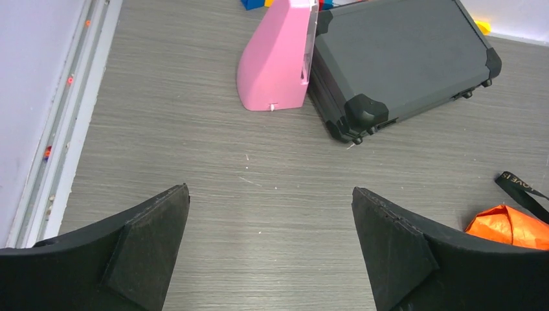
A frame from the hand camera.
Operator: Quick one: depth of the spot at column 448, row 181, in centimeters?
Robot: ~51.0 centimeters
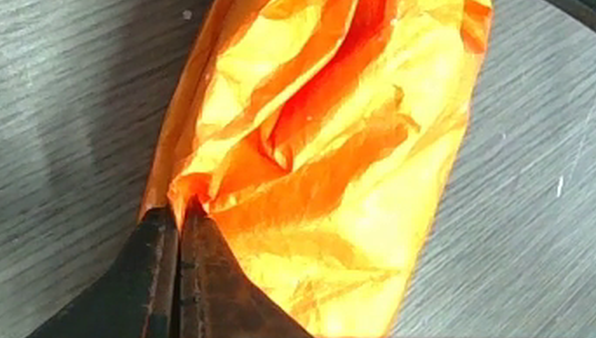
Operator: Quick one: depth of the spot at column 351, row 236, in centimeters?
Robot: ~14.8 centimeters
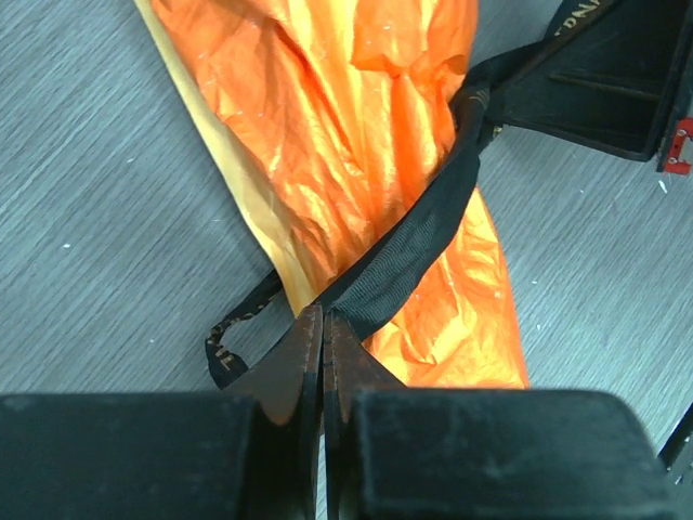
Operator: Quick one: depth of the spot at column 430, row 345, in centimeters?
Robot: ~17.8 centimeters
